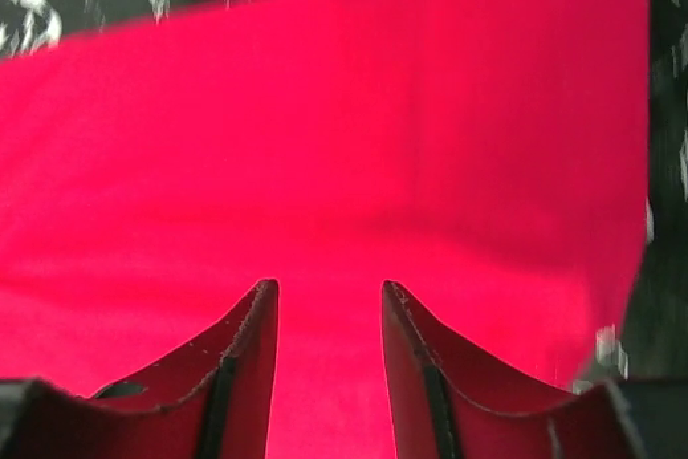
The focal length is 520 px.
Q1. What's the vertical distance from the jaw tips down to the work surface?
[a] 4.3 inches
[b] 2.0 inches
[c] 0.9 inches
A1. [b] 2.0 inches

